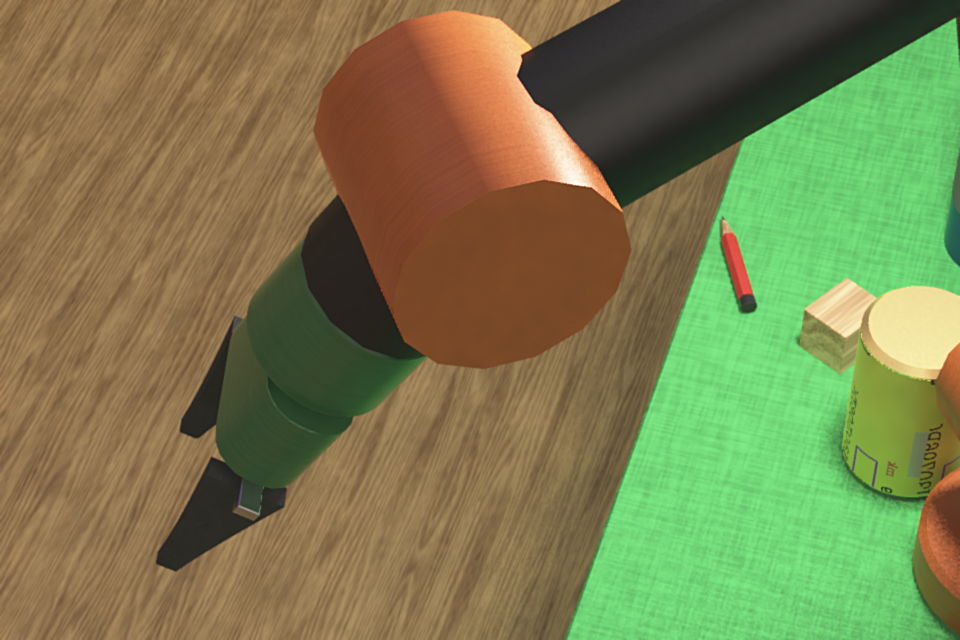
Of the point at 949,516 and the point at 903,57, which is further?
the point at 903,57

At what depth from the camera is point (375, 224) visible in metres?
1.00

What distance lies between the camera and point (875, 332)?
148.4 centimetres

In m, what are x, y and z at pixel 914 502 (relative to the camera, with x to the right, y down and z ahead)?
(0.257, 0.108, 1.539)

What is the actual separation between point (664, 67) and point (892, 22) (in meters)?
0.11

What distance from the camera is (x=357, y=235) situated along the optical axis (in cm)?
103.4

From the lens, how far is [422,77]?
3.328 ft

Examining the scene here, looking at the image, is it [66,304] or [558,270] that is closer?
[558,270]

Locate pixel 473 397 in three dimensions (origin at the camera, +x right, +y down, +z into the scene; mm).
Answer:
(-6, 77, 2576)

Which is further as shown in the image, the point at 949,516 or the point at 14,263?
the point at 14,263

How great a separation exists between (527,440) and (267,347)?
1.46 metres

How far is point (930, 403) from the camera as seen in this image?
1.48m

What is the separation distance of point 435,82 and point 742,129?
132 millimetres

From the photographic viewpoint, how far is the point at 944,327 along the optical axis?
1.49m

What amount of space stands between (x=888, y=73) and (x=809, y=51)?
784mm

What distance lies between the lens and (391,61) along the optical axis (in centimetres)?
102.6

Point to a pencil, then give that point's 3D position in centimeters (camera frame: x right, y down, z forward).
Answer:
[737,269], at (16.4, -3.2, 166.2)

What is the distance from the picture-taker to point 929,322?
4.887ft
